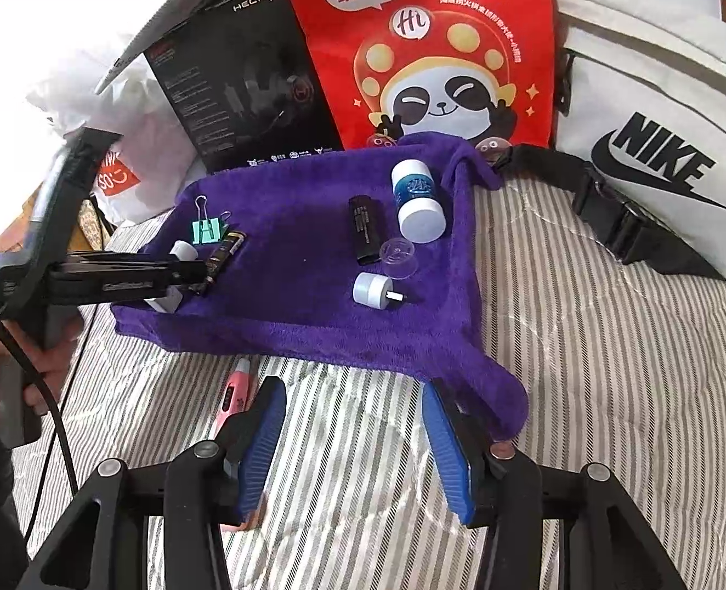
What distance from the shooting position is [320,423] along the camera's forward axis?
0.203 metres

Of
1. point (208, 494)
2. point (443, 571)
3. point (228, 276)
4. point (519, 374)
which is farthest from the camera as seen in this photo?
point (228, 276)

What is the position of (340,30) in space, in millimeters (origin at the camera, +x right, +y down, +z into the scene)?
(-19, -240, 237)

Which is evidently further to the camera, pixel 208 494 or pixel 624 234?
pixel 624 234

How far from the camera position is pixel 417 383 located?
0.202 metres

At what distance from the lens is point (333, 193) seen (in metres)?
0.332

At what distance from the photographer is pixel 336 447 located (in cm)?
19.0

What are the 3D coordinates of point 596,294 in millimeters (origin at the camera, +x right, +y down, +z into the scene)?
(171, -1, 204)

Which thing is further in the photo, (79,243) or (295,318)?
(79,243)

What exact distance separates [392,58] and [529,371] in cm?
27.8

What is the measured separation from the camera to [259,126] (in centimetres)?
35.5

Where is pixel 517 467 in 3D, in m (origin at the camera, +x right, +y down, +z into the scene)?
(0.038, 0.042, 0.068)

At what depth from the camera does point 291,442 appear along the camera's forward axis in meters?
0.199

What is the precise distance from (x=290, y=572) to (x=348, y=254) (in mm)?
238

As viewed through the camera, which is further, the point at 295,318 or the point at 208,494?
the point at 295,318

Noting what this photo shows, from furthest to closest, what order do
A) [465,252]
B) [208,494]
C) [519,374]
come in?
1. [465,252]
2. [519,374]
3. [208,494]

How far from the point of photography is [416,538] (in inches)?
5.76

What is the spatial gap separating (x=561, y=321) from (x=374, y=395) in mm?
135

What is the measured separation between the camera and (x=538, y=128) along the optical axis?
27.1 centimetres

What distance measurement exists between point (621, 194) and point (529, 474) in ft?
0.788

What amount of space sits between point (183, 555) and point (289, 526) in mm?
153

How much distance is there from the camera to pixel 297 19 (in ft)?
0.775

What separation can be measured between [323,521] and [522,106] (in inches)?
14.46
